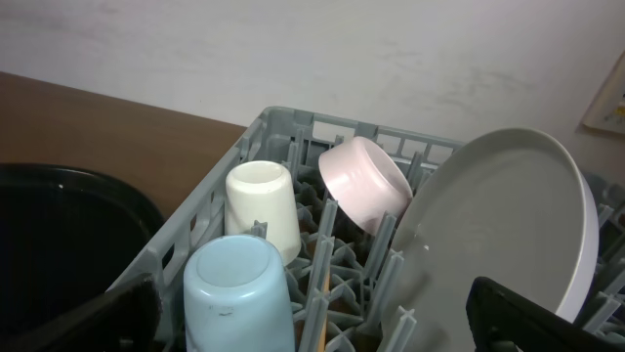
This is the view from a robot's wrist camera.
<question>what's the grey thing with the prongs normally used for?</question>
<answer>drying dishes</answer>
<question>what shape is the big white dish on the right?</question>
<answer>round</answer>
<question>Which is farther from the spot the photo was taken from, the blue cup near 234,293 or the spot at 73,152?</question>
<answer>the spot at 73,152</answer>
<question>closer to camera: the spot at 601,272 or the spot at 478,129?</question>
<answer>the spot at 601,272</answer>
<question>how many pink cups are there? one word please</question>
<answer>one</answer>
